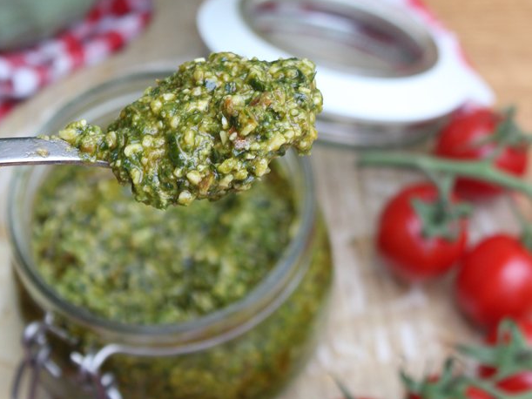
Set the gripper width for the glass jar rim: how wide is it? Measure in mm.
Somewhere near 91 millimeters.
How much jaw opening does the cherry tomato near x=419, y=238 require? Measure in mm.
33 millimeters or so.
The cherry tomato near x=419, y=238 is how far from the camera? Measure in mm.
500 millimeters from the camera.
